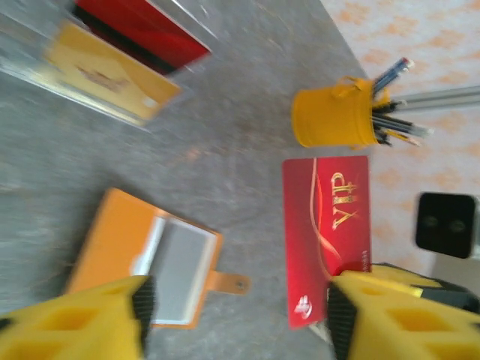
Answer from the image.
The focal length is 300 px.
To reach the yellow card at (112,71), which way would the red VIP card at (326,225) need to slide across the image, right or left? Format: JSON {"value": "left"}
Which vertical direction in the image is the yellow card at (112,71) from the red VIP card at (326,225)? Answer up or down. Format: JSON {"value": "up"}
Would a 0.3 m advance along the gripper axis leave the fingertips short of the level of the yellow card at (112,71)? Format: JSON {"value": false}
